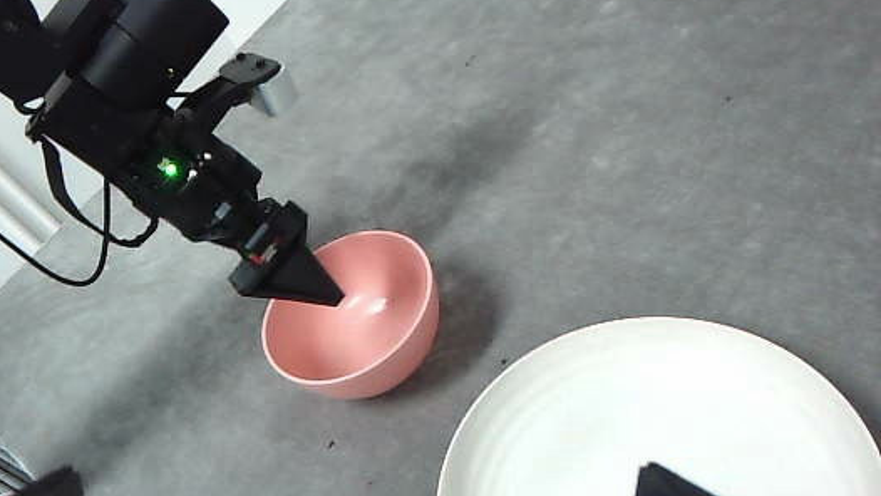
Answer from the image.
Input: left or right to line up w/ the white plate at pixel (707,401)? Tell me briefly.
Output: Right, no doubt.
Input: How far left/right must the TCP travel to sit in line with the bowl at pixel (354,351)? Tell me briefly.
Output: Around 0.3 cm to the left.
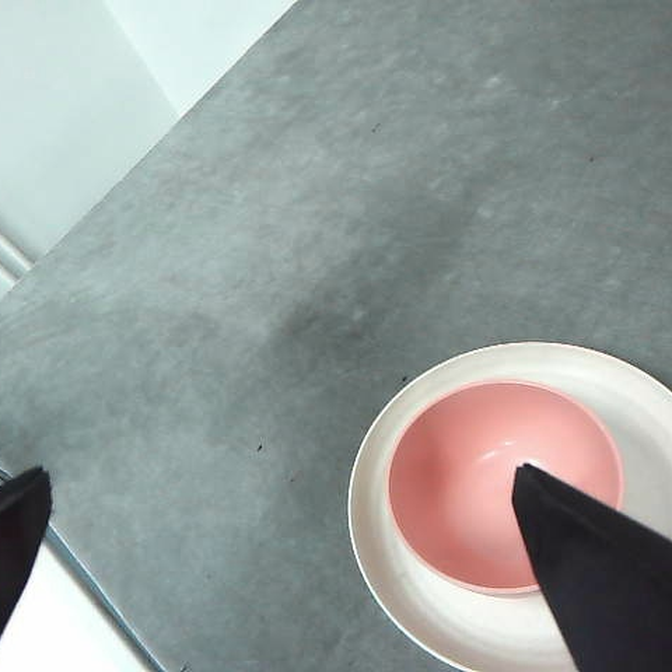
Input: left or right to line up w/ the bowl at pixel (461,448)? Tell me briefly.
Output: Right, no doubt.
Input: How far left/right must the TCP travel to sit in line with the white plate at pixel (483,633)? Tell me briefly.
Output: Around 10.8 cm to the right.
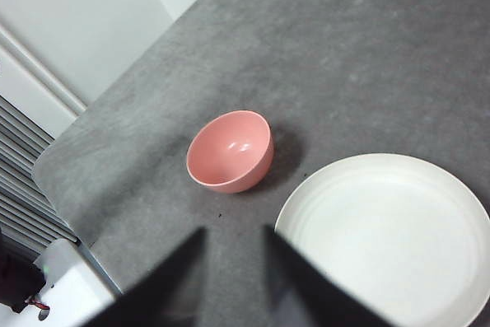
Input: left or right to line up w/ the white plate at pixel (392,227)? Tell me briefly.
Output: Right, no doubt.
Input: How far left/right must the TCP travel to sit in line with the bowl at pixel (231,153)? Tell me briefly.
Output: Around 0.3 cm to the left.
